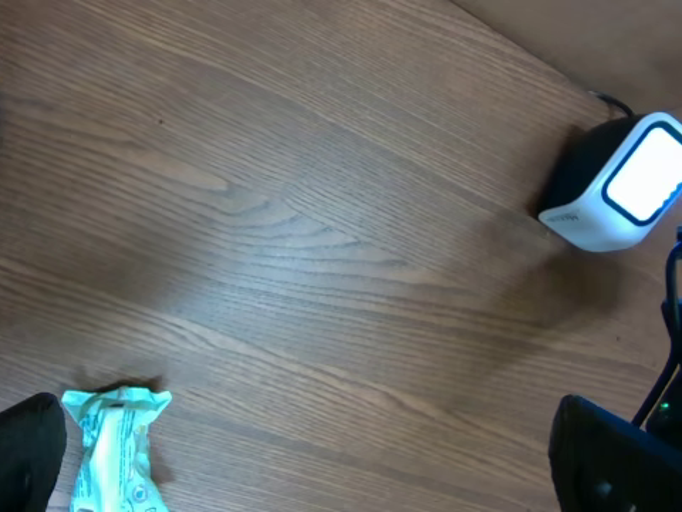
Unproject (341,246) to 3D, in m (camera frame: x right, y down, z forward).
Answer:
(-0.001, -0.009, 0.432)

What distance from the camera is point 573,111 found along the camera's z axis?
528mm

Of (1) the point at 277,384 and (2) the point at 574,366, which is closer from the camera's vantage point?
(1) the point at 277,384

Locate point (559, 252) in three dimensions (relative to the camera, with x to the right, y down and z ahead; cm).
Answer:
(23.9, -0.4, 52.9)

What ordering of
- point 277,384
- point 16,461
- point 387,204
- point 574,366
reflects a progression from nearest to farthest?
point 16,461, point 277,384, point 387,204, point 574,366

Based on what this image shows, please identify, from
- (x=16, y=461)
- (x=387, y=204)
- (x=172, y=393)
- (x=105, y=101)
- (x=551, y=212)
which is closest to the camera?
(x=16, y=461)

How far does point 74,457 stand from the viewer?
347 millimetres

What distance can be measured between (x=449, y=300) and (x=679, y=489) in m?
0.42

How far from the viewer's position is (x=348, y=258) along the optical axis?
1.428 feet

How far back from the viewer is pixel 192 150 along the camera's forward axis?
37.8cm

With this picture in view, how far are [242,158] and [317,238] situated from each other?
9.7 cm

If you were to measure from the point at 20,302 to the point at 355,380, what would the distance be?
29.4 cm

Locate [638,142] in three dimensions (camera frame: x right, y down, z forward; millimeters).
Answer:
(271, -104, 445)

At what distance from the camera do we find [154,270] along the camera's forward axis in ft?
1.22

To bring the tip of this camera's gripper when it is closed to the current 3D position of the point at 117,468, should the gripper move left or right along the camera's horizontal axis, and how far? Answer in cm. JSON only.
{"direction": "left", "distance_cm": 15.3}

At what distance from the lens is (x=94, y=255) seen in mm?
352

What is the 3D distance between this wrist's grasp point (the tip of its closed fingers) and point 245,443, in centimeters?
34.6

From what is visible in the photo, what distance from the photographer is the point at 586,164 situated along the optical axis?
0.48 m

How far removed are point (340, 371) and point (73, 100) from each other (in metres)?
0.33

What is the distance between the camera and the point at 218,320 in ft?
1.28

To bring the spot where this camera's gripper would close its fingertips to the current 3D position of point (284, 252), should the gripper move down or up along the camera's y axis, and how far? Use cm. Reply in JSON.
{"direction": "up", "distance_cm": 3.7}

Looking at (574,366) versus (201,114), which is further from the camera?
(574,366)

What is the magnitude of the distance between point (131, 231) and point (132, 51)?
0.475 feet

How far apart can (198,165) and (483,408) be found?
0.38 meters

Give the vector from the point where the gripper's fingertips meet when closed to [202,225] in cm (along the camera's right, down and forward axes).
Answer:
(-10.9, -6.0, 28.9)

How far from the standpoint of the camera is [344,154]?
0.43 meters

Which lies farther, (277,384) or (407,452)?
(407,452)
